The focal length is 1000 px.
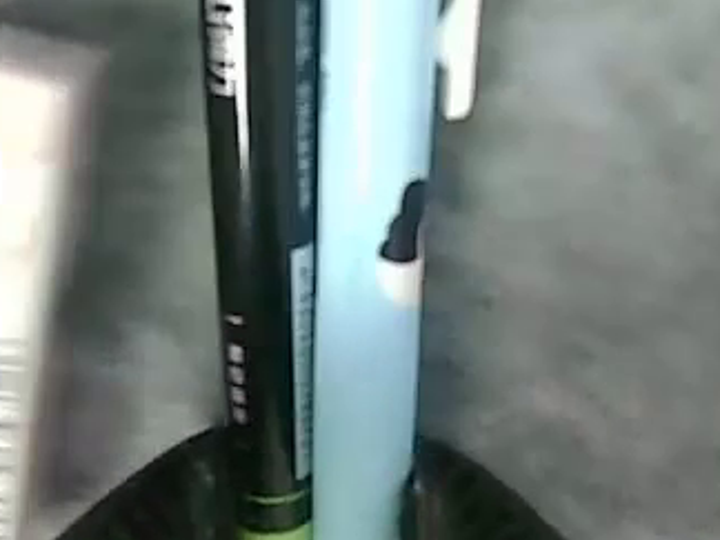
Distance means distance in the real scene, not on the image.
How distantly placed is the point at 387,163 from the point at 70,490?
60mm

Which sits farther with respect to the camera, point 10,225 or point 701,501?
point 701,501

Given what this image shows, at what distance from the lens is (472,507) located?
0.355ft

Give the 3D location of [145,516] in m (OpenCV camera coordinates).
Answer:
(-0.022, 0.026, 0.104)

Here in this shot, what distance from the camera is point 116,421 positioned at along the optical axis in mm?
118

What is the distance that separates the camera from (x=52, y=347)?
0.376 ft

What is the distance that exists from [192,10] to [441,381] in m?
0.05

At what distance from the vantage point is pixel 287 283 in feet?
0.33

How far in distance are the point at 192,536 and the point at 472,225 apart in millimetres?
45

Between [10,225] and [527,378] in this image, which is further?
[527,378]

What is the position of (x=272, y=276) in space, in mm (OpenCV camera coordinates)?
(-9, 1, 98)

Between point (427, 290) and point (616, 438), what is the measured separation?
0.096 ft

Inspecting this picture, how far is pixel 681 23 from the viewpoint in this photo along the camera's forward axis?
99 millimetres

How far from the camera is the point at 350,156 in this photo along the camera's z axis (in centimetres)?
9.3

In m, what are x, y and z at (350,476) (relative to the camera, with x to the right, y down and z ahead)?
(-0.001, 0.022, 0.108)

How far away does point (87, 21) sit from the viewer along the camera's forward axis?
0.10 m

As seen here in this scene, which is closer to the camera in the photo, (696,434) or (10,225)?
(10,225)

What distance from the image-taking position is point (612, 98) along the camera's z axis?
4.03 inches

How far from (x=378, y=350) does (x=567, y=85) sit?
33 millimetres

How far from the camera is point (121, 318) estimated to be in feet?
0.37
